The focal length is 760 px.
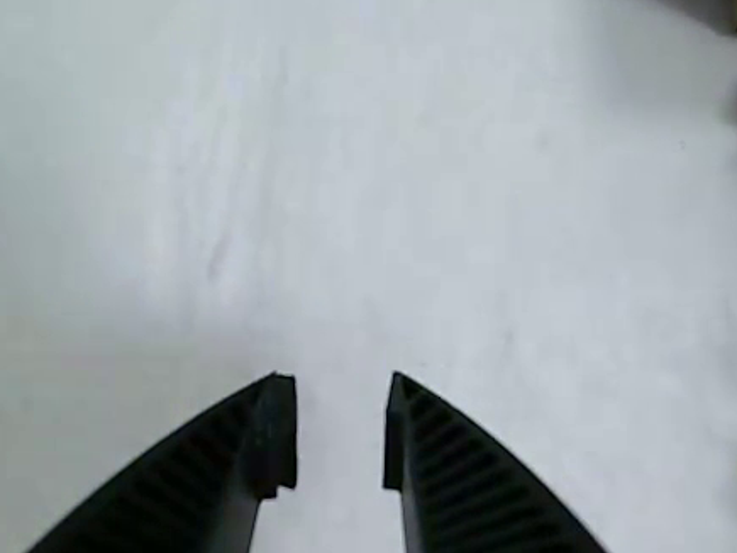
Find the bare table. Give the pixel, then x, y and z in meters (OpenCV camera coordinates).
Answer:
[129,134], at (-0.069, -0.041, 0.218)

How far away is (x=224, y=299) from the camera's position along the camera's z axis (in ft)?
0.645

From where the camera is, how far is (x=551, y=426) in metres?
0.178

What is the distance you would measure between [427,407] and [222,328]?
8.3 centimetres

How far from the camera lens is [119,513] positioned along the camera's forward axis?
0.317 feet

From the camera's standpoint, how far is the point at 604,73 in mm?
209

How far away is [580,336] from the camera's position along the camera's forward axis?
185mm

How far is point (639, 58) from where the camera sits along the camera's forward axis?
0.209m

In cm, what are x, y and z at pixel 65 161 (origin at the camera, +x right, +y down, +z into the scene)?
(-8.7, -3.3, 21.7)

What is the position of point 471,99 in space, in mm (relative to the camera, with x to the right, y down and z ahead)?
(28, -48, 210)

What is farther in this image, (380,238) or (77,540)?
(380,238)

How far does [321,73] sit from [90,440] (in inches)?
4.61

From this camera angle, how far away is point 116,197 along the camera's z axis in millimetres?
211

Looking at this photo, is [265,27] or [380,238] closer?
[380,238]

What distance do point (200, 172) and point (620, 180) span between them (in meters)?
0.111

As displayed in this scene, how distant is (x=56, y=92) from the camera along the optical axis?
22.6cm

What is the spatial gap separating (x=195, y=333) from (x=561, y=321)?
0.299 feet

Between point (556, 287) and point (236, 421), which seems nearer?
point (236, 421)
